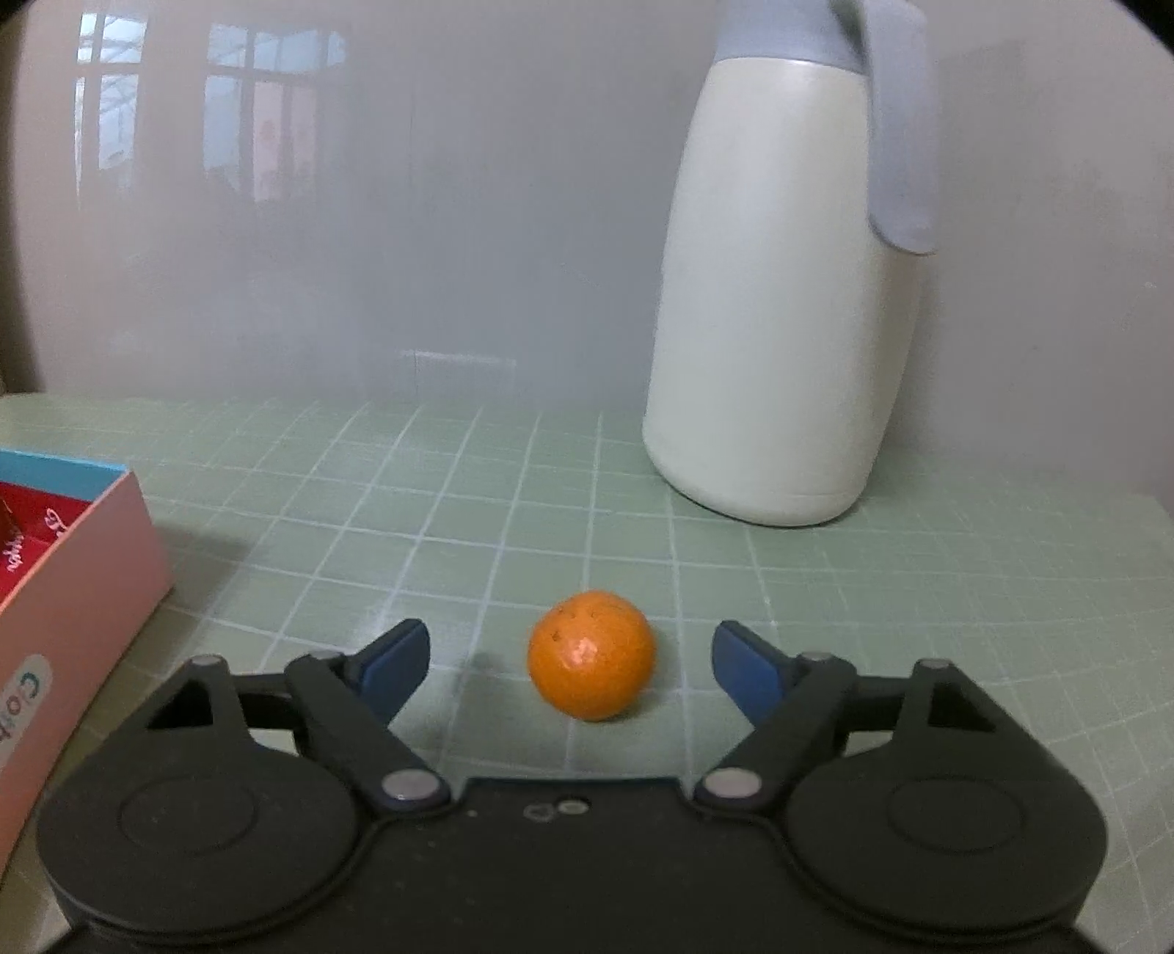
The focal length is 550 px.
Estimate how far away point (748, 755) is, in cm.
6.2
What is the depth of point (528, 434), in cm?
31.2
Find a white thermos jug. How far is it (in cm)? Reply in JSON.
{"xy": [805, 203], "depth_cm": 17.0}
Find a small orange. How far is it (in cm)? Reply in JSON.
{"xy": [593, 650], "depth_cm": 14.5}
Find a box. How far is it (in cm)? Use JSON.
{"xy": [108, 568], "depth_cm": 14.3}
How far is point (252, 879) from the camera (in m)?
0.036
